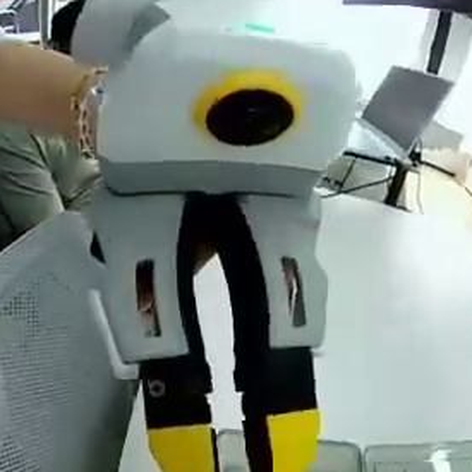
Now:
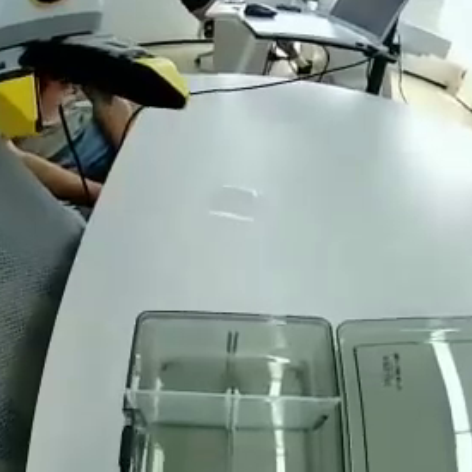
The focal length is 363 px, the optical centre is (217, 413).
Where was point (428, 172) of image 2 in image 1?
[436, 292]
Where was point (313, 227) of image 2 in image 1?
[341, 353]
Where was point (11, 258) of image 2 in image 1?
[93, 354]
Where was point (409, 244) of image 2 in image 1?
[417, 368]
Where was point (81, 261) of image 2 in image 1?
hidden
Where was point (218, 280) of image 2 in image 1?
hidden
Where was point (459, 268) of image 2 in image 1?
[456, 387]
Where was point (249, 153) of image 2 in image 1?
hidden
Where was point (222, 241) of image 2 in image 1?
hidden
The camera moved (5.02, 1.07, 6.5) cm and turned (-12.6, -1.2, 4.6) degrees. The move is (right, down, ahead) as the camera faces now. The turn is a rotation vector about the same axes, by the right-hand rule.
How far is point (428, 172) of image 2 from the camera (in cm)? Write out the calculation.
Same point in image 1: (436, 292)
Lens distortion: too large to triangulate
Estimated depth ≈ 35.5 cm
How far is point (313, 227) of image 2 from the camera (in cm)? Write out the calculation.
Same point in image 1: (341, 353)
Lens distortion: too large to triangulate
Estimated depth ≈ 29.6 cm
